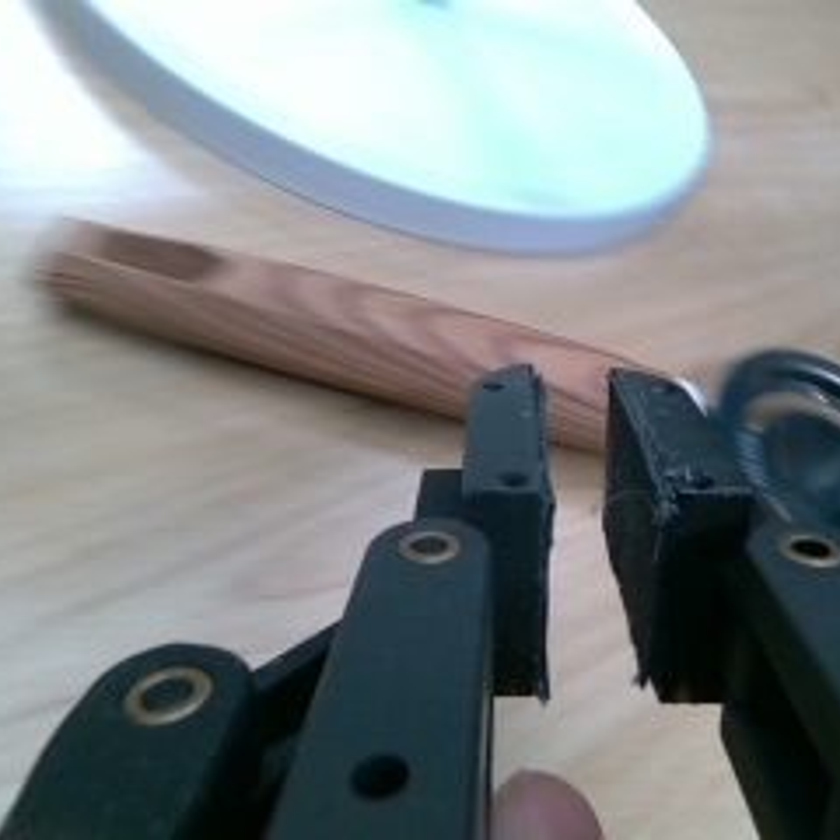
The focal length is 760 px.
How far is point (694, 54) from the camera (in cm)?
32.3
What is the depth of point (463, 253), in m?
0.18
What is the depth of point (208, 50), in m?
0.17
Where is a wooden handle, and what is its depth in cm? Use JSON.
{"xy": [379, 341], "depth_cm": 13.6}
